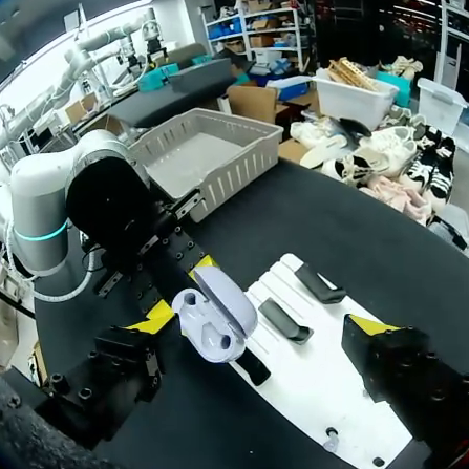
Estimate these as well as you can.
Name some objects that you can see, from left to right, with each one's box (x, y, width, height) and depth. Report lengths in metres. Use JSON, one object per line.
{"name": "gray plastic crate", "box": [130, 109, 153, 113], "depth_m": 0.513}
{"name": "blue plastic bin", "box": [137, 64, 42, 28], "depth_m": 1.401}
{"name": "white plastic bin", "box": [313, 69, 86, 61], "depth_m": 0.937}
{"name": "white shoe", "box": [321, 147, 68, 40], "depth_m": 0.658}
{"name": "blue plastic bin", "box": [376, 71, 36, 36], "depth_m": 0.904}
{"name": "black and white sneaker", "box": [399, 146, 41, 47], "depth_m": 0.637}
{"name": "black and white sneaker", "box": [423, 155, 31, 58], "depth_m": 0.582}

